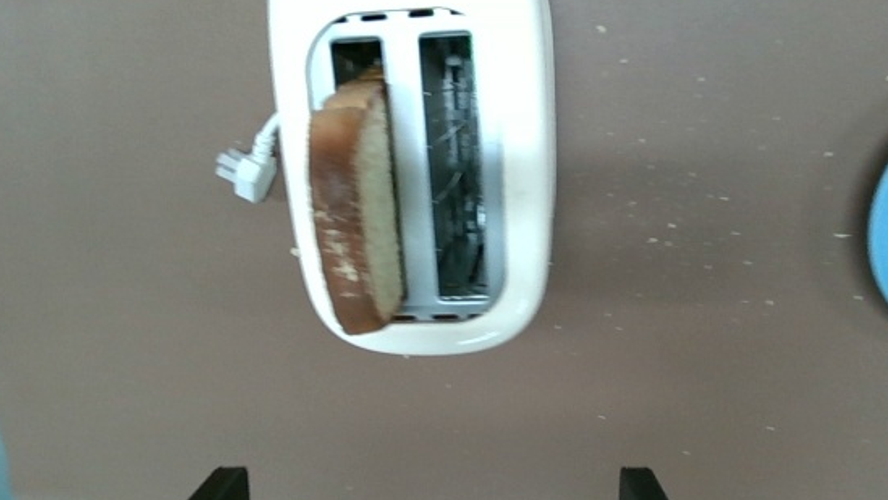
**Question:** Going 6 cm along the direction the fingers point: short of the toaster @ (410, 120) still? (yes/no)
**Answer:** yes

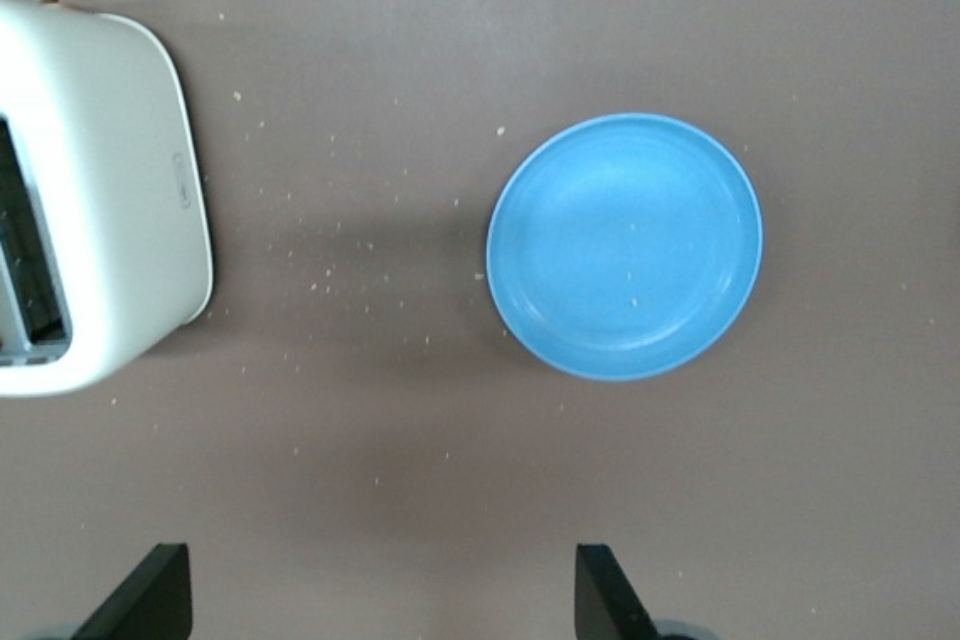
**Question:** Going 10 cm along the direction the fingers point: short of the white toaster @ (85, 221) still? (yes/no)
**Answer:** yes

